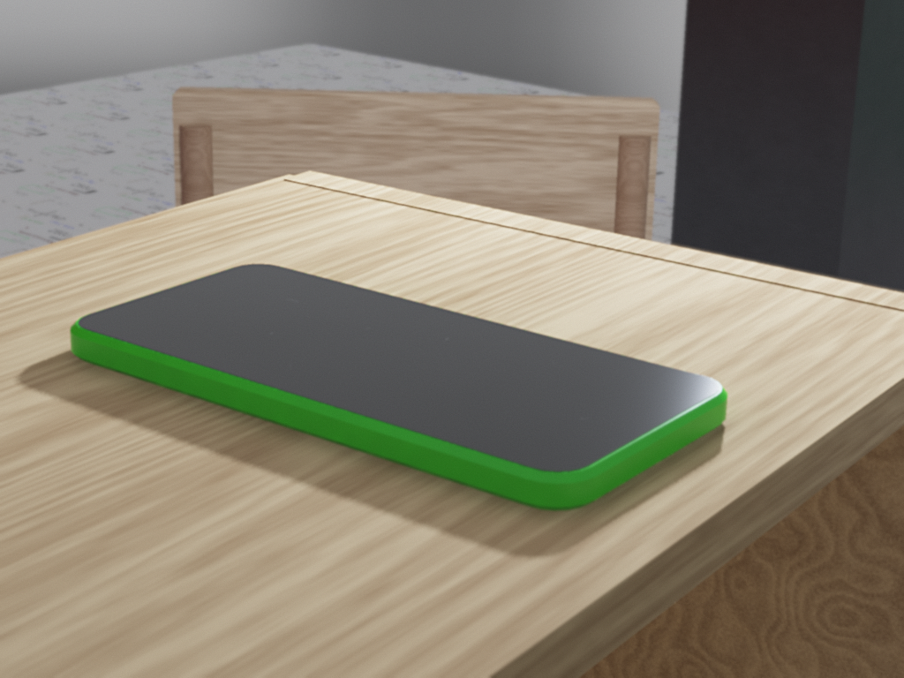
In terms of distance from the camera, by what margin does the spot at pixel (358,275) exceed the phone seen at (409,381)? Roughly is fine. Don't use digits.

ten centimetres

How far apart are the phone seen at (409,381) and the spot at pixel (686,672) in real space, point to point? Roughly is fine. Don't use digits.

twenty centimetres

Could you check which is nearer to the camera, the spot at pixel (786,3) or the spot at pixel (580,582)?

the spot at pixel (580,582)

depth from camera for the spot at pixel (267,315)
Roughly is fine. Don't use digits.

forty-three centimetres

